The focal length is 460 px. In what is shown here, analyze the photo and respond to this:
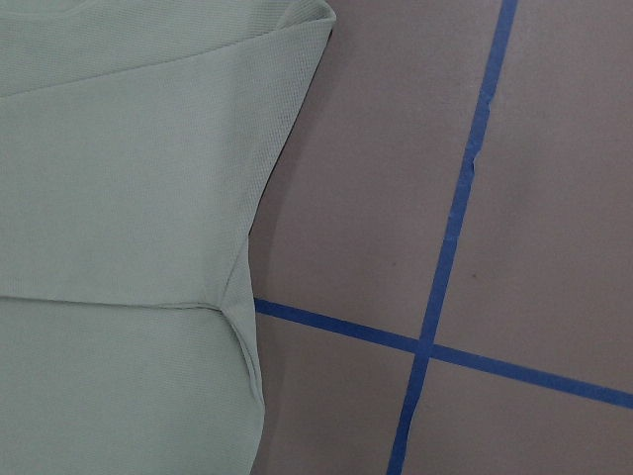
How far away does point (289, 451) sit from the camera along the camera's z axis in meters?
0.328

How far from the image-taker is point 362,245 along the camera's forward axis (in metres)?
0.325

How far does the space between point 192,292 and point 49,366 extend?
0.423 feet

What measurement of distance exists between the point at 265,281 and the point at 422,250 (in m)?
0.114

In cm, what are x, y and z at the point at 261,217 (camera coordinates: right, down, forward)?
(-4.1, -1.4, 33.5)

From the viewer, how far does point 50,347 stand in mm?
349

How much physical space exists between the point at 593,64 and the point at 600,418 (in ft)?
0.778

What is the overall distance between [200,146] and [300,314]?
144 millimetres

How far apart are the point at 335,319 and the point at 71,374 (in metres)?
0.206

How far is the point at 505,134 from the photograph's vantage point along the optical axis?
1.030 ft

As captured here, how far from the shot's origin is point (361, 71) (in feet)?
1.075

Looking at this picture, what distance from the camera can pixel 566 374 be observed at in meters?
0.307

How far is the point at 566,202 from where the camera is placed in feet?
1.012

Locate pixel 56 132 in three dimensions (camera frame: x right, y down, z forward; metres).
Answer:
(-0.202, -0.080, 0.353)

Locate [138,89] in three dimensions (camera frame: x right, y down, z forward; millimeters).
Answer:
(-135, -111, 346)

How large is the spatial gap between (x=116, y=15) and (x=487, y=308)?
1.152 ft

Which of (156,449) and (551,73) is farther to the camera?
(156,449)

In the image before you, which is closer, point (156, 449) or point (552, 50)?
point (552, 50)

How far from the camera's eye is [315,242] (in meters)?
0.329

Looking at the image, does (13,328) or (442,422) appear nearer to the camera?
(442,422)

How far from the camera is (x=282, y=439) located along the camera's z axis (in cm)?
32.9
